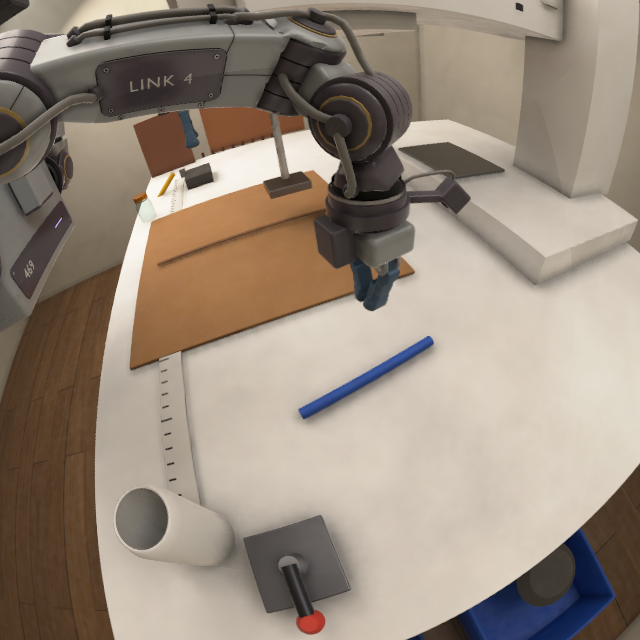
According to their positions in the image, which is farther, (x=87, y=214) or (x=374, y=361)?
(x=87, y=214)

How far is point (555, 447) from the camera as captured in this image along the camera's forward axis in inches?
12.85

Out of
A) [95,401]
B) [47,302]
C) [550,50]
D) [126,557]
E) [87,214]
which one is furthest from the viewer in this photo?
[47,302]

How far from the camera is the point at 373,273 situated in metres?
0.585

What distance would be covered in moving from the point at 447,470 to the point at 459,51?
2398 millimetres

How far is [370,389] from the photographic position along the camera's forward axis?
17.09 inches

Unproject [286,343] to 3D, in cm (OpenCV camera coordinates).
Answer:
(-5.3, 3.7, 50.8)

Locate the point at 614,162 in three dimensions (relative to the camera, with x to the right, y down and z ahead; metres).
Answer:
(0.855, -0.457, 0.579)

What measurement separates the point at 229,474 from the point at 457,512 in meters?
0.283

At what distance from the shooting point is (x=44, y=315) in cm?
196.3

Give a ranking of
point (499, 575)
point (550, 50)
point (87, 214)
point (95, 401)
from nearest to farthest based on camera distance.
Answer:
point (499, 575), point (550, 50), point (95, 401), point (87, 214)

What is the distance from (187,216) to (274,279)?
46.3cm

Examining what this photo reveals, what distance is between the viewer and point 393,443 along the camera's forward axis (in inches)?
14.82

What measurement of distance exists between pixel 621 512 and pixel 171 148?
2430 mm

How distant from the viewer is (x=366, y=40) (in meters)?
1.681

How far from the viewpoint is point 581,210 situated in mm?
580

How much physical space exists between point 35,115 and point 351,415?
436 millimetres

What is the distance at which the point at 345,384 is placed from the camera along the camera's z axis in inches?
16.89

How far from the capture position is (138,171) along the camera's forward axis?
184.2 centimetres

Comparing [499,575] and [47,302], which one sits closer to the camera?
[499,575]

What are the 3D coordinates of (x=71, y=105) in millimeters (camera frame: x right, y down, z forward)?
(-147, -127, 120)

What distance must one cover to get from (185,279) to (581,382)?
0.766m
